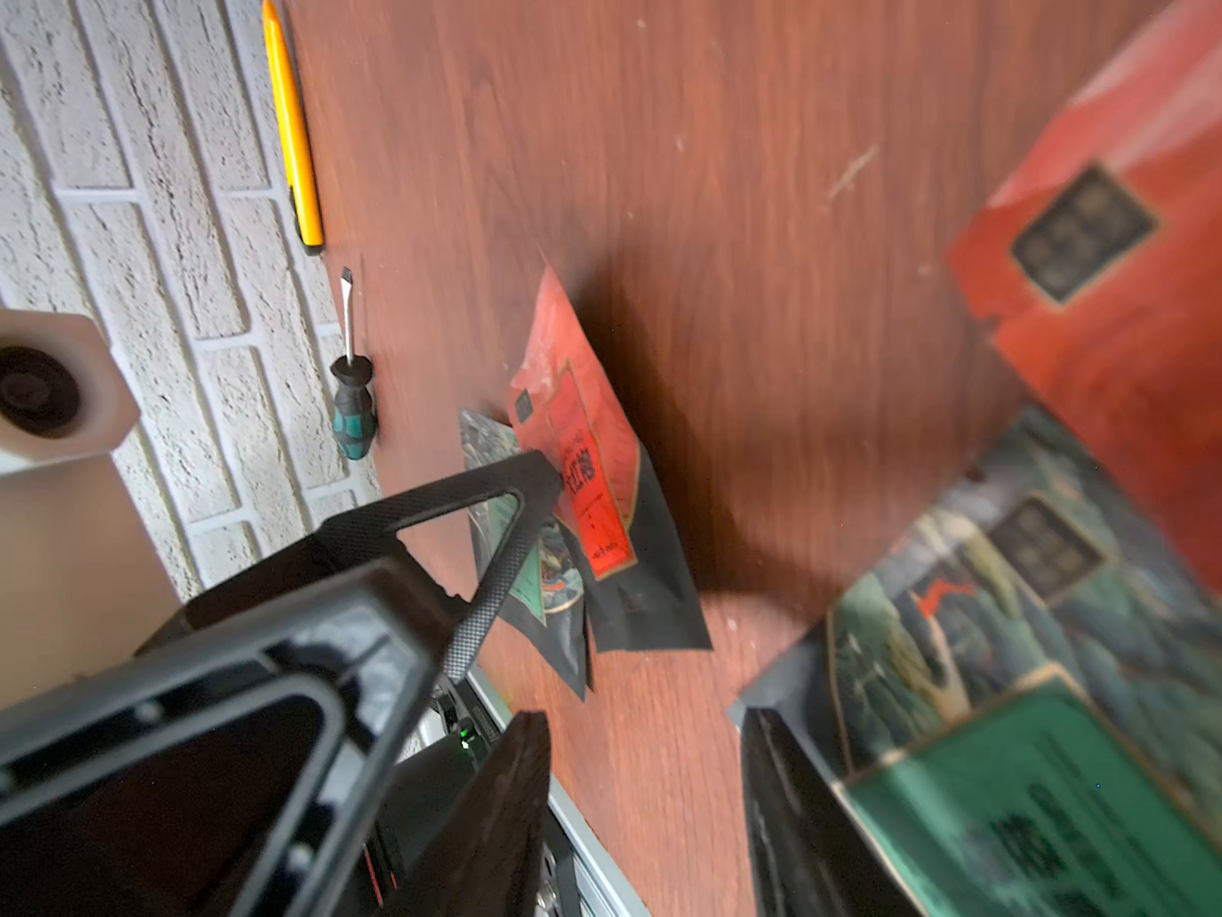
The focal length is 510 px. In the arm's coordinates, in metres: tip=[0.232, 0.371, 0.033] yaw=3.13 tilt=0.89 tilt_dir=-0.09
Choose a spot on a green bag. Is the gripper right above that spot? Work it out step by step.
Green bag: pixel (1052, 793)
Where the gripper would land: (750, 669)
Offset right in the image ≈ 0.050 m
Offset up in the image ≈ 0.020 m (measured parallel to the ground, though from here the point appears below the landing spot)
Image right, in the arm's axes = (cos(yaw), sin(yaw)) = (cos(3.13), sin(3.13)) = (-1.000, 0.012)
Image up, in the arm's axes = (-sin(yaw), cos(yaw)) = (-0.012, -1.000)
Move = offset right × image right + offset up × image up = 0.050 × (-1.000, 0.012) + 0.020 × (-0.012, -1.000) = (-0.050, -0.019) m
New position = tip + move = (0.232, 0.371) + (-0.050, -0.019) = (0.182, 0.352) m
Length of the move = √((-0.050)² + (-0.019)²) = 0.053 m
Lined up (within 0.02 m)? 0.053 ≥ 0.02, so no
